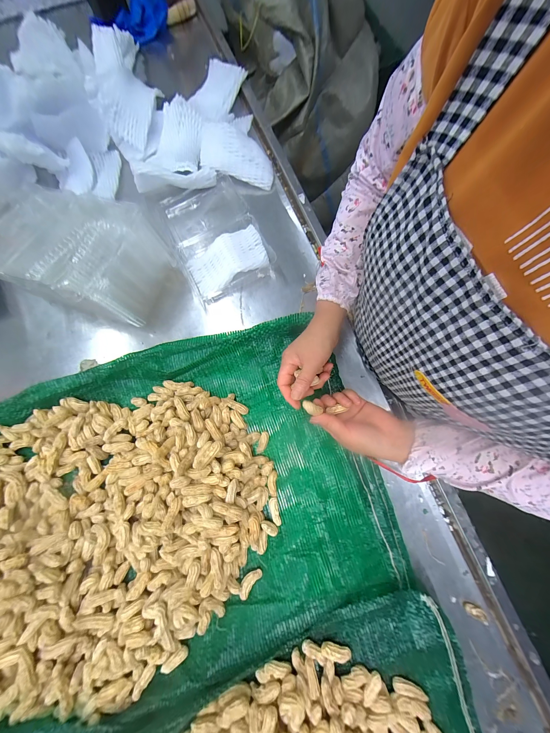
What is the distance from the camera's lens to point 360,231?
1.020 ft

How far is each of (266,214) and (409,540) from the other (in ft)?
2.185

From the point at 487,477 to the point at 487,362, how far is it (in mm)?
180

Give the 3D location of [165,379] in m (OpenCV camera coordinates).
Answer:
(-0.200, 0.024, 0.437)

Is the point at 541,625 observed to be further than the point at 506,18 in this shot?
Yes

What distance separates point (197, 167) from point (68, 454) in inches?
24.52

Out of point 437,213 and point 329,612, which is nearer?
point 437,213

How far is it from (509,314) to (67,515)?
597 millimetres

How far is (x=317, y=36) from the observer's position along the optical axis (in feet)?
1.890

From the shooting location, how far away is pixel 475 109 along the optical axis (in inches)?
5.67

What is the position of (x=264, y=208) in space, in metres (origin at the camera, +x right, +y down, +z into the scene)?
(-0.024, -0.348, 0.525)

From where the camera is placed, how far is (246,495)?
1.211ft

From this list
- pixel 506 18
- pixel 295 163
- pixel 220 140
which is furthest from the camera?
pixel 295 163

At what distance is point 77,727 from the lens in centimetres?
32.3

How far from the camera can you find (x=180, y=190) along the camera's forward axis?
526 mm

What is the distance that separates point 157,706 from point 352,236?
2.260ft

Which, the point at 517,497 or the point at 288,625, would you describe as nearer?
the point at 517,497

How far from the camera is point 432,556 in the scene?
0.378 meters

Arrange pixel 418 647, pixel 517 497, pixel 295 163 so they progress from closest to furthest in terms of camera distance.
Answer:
pixel 517 497, pixel 418 647, pixel 295 163

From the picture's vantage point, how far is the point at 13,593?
32.8cm

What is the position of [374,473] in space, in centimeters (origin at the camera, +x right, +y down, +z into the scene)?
(16.7, 17.8, 39.9)

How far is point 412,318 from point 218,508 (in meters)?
0.342

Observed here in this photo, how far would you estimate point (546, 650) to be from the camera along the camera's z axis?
42.12 inches
